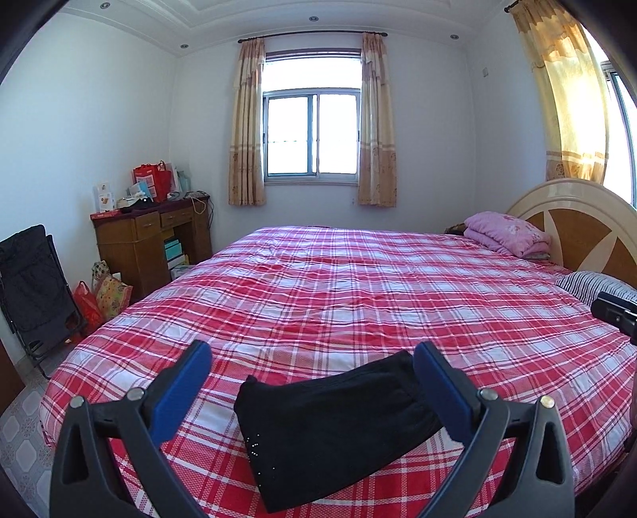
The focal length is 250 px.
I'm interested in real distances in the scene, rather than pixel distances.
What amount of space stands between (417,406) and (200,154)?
284.2 centimetres

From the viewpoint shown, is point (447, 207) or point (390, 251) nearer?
point (390, 251)

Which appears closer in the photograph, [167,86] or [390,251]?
[390,251]

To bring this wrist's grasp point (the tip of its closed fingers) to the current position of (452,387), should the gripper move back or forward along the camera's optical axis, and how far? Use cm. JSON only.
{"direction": "back", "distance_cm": 5.9}

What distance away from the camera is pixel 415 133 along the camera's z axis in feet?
6.120

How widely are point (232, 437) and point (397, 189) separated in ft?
7.457

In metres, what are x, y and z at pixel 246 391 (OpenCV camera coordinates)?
(-0.080, 0.149, 0.267)

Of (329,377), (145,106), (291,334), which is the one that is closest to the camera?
(329,377)

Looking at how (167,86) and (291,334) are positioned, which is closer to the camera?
(291,334)

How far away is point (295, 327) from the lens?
48.4cm

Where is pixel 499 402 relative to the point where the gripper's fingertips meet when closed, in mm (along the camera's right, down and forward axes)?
(65, 10, -75)

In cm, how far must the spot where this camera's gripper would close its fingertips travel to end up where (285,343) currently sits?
32.2

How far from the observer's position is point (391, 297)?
61.6 centimetres

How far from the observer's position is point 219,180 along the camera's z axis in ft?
7.728

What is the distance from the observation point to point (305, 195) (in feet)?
7.483

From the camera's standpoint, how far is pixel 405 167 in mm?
2003

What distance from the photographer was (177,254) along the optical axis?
2.029 meters

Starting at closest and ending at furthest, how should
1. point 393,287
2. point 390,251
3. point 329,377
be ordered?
point 329,377
point 393,287
point 390,251

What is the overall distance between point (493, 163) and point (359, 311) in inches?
79.45

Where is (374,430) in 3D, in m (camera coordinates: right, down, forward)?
(0.076, 0.192, 0.241)

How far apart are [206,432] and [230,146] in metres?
2.485

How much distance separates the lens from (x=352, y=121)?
6.651 feet

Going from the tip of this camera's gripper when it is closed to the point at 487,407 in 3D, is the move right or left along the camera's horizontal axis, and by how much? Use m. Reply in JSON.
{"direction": "right", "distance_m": 0.059}

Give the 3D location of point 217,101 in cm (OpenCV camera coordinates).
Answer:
(-101.9, -185.0, 203.7)

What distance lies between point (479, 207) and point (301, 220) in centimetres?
175.8

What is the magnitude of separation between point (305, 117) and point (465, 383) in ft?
8.430

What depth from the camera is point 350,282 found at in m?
0.700
